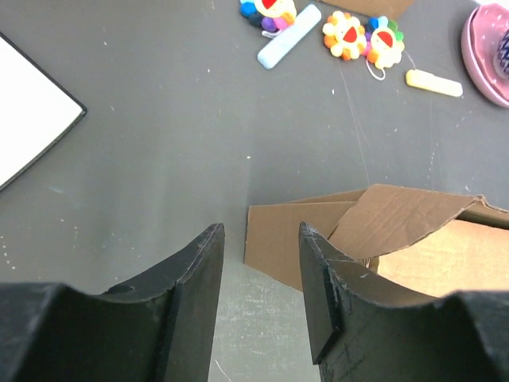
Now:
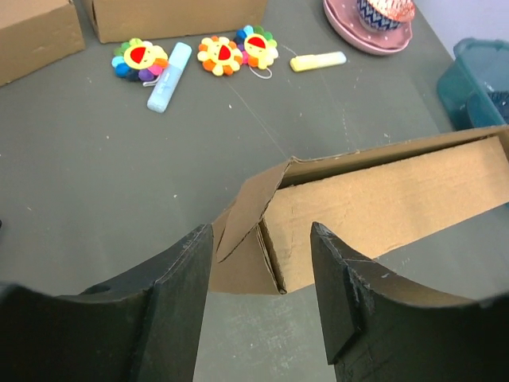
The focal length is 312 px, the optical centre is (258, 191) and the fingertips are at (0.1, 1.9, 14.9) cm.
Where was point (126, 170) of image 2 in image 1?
[213, 111]
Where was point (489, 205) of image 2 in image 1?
out of view
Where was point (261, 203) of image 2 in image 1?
[413, 226]
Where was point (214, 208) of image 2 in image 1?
[281, 187]
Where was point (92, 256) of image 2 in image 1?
[152, 181]
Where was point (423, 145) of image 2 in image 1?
out of view
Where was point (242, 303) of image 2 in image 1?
[269, 289]
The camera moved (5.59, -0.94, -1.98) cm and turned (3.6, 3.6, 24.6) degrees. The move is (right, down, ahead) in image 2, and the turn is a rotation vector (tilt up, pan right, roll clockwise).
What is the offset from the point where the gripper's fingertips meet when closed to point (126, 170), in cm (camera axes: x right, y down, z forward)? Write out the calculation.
In image 1: (213, 111)
Lens distortion: small
With the camera's turn undone = (213, 111) rotated by (-3.6, -3.6, -24.6) degrees = (169, 160)
Shift in x = 169 - 126 = 43 px
Pixels from centre = 169 - 258 = -89 px
Depth = (focal length * move right - pixels from centre * move ahead) / shift = (312 * 5.59 - (-89) * (-1.98)) / 43 = (1744.08 - 176.22) / 43 = 1567.86 / 43 = 36.5 cm
Right of the camera = (x - centre x) * depth / focal length = (126 - 258) * 36.5 / 312 = -15.4 cm
Down from the camera = (y - centre y) * depth / focal length = (170 - 191) * 36.5 / 312 = -2.5 cm
From the fingertips = (right, down, depth) - fingertips = (-15.4, -2.5, 36.5) - (0.1, 1.9, 14.9) = (-15.5, -4.4, 21.6) cm
Between the fingers? no
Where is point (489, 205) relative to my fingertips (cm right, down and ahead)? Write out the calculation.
In image 1: out of view, so can't triangulate
Depth by eye ~ 25.8 cm
Right of the camera ~ 19.4 cm
Down from the camera ~ 1.2 cm
From the fingertips = (right, down, depth) - fingertips = (19.4, 1.2, 25.8) - (0.1, 1.9, 14.9) = (19.3, -0.7, 10.9) cm
Between the fingers? no
